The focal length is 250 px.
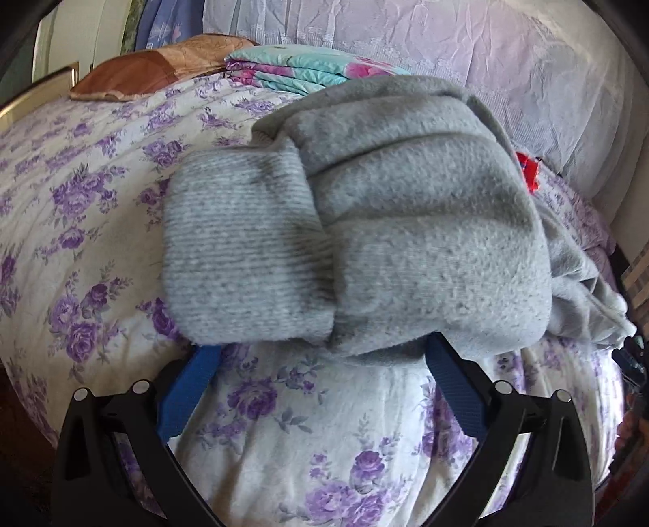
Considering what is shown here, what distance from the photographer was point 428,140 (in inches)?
2.59

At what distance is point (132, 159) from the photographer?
15.5 centimetres

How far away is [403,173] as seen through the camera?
0.219 feet

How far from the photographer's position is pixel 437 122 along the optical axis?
0.067 metres

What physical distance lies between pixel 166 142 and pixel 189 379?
8.65 inches

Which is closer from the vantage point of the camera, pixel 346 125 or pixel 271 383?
pixel 346 125

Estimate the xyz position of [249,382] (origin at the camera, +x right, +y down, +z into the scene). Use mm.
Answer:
(-30, 48, 92)

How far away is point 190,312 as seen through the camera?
2.12 inches

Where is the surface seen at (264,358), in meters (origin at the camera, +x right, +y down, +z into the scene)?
(-0.025, 0.040, 0.100)

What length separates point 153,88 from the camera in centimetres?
29.0

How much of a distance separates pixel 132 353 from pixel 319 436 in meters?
0.087

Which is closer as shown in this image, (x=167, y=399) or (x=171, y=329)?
(x=167, y=399)

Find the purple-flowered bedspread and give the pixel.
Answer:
(81,210)

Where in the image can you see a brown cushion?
(161, 64)

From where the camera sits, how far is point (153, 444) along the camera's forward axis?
0.039m

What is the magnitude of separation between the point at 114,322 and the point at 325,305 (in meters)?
0.101

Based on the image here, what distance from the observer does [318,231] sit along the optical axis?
2.39 inches

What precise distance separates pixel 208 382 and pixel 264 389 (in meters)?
0.023

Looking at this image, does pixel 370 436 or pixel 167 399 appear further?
pixel 370 436
